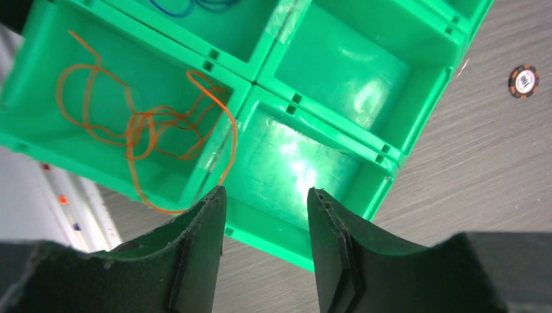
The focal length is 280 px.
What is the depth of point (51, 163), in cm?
20.2
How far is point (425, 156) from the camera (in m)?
0.338
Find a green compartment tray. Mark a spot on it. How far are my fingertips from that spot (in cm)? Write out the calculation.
Where the fingertips would meet: pixel (269, 191), depth ≈ 14.9 cm
Green compartment tray: pixel (297, 154), depth ≈ 31.0 cm
Forward = object depth − fingertip depth = 31.0 − 14.9 = 16.1 cm
Right of the fingertips ≈ 2.7 cm
Down from the fingertips ≈ -2.1 cm
Straight-line distance = √(forward² + right² + down²) = √(16.1² + 2.7² + (-2.1)²) = 16.5 cm
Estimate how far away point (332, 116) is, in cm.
23.0
